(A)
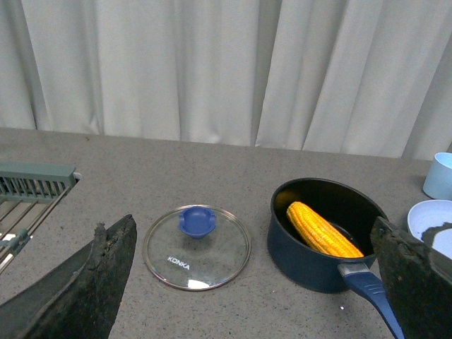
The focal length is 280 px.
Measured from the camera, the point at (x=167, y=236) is 46.1 cm away.
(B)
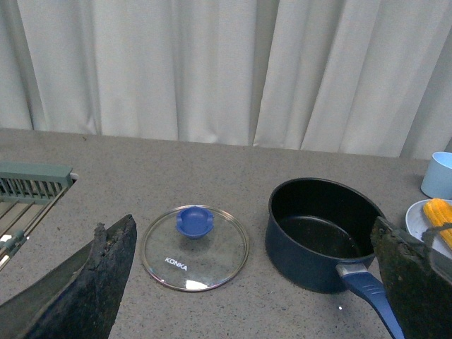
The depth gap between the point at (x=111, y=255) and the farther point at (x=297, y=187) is 39.2 cm.
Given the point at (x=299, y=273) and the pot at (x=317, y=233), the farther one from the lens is the pot at (x=317, y=233).
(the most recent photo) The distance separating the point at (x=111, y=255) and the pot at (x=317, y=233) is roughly 45.0 cm.
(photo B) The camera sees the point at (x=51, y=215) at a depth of 48.7 cm.
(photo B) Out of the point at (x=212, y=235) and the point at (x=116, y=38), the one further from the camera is the point at (x=116, y=38).
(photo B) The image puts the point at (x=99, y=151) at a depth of 67.2 cm.
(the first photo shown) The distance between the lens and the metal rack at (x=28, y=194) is 62.7 cm.
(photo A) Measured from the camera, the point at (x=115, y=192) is 55.1 cm away.
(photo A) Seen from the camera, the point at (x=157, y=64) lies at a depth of 63.3 cm.
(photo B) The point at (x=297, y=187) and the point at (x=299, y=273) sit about 14.6 cm from each other.
